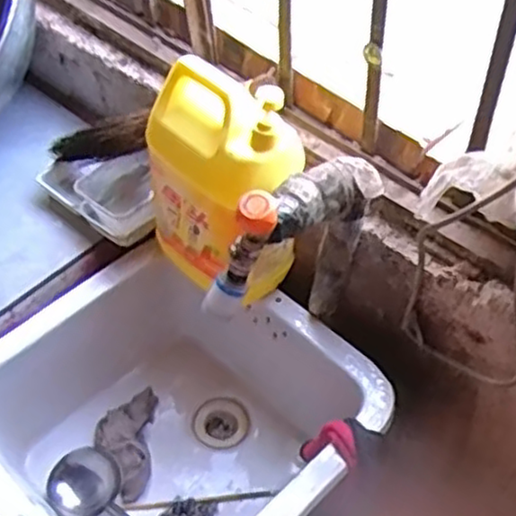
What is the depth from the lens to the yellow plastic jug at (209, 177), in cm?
87.4
